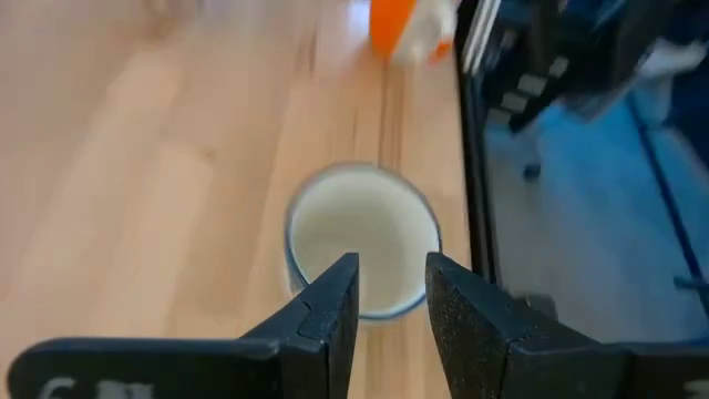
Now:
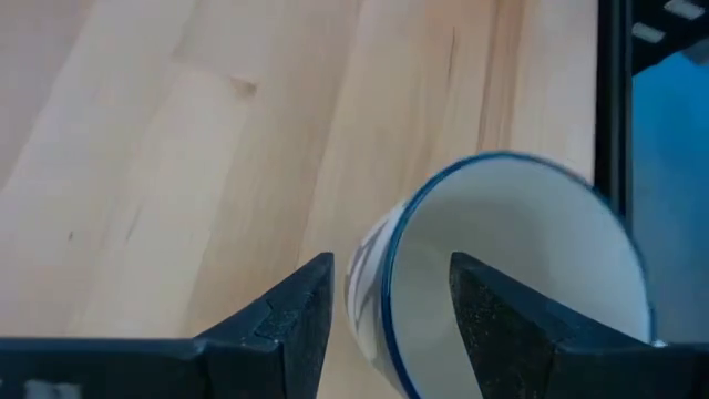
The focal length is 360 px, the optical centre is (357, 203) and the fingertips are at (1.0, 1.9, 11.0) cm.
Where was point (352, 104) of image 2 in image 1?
[285, 159]
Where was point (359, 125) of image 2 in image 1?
[291, 173]
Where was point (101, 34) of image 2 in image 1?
[108, 123]
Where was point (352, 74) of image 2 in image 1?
[285, 139]
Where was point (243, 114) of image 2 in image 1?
[209, 174]
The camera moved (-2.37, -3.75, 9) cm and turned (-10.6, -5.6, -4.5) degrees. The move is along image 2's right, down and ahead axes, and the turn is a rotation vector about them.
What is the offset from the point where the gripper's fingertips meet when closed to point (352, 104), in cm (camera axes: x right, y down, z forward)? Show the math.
Same point in image 1: (285, 159)
Lens distortion: small
Without the rotation = (285, 159) rotated by (10.6, 5.6, 4.5) degrees = (325, 86)
Disparity in x = 325 - 352 = -27 px
Pixels from centre = 325 - 357 = -32 px
Depth = (focal length * move right - pixels from centre * move ahead) / disparity = (360 * (-2.37) - (-32) * 9) / (-27) = (-853.2 - (-288)) / (-27) = -565.2 / (-27) = 20.9 cm
Right of the camera = (x - centre x) * depth / focal length = (352 - 357) * 20.9 / 360 = -0.3 cm
Down from the camera = (y - centre y) * depth / focal length = (104 - 203) * 20.9 / 360 = -5.7 cm
From the fingertips = (right, down, depth) - fingertips = (-0.3, -5.7, 20.9) - (1.0, 1.9, 11.0) = (-1.3, -7.6, 9.9) cm
Between the fingers? no
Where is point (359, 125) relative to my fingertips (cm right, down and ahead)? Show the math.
Same point in image 1: (291, 173)
Lens distortion: small
Without the rotation = (291, 173) rotated by (10.6, 5.6, 4.5) degrees = (331, 101)
Disparity in x = 331 - 359 = -28 px
Pixels from centre = 331 - 357 = -26 px
Depth = (focal length * move right - pixels from centre * move ahead) / disparity = (360 * (-2.37) - (-26) * 9) / (-28) = (-853.2 - (-234)) / (-28) = -619.2 / (-28) = 22.1 cm
Right of the camera = (x - centre x) * depth / focal length = (359 - 357) * 22.1 / 360 = 0.1 cm
Down from the camera = (y - centre y) * depth / focal length = (125 - 203) * 22.1 / 360 = -4.8 cm
From the fingertips = (right, down, depth) - fingertips = (0.1, -4.8, 22.1) - (1.0, 1.9, 11.0) = (-0.9, -6.7, 11.1) cm
Between the fingers? no
